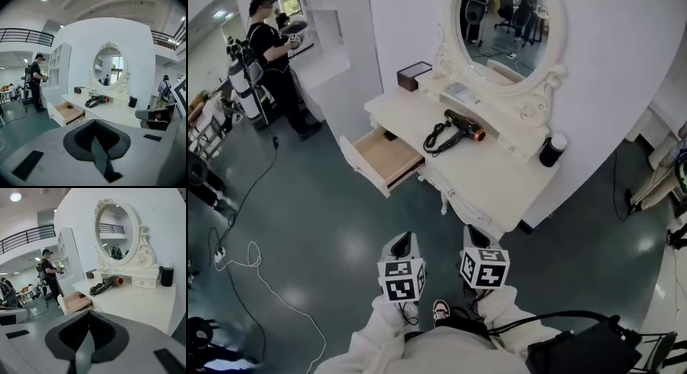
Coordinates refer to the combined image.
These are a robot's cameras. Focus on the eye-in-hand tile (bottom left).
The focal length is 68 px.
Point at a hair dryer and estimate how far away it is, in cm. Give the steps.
Location: (111, 281)
Edges: (89, 291), (121, 277)
Apparent span = sqrt((121 - 89)**2 + (291 - 277)**2) = 35 px
True span ~ 25.9 cm
Depth = focal length * true span / apparent span = 68 * 25.9 / 35 = 50.3 cm
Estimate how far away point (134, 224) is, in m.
0.371
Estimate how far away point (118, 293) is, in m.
0.426
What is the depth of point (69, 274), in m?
2.036
